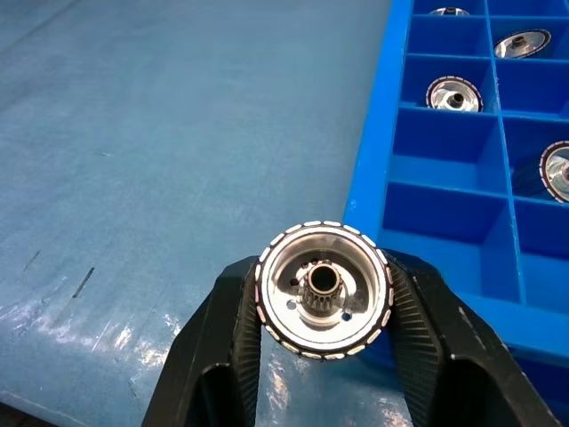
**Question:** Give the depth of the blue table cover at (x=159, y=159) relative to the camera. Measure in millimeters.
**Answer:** 238mm

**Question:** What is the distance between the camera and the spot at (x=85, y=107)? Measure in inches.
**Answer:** 11.1in

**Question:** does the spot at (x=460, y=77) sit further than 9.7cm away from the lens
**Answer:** yep

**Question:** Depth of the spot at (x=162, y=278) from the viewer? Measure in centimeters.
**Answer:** 18.7cm

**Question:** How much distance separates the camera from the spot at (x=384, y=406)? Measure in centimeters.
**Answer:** 13.6cm

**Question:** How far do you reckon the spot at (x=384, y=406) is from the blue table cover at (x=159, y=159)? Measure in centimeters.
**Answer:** 19.5cm

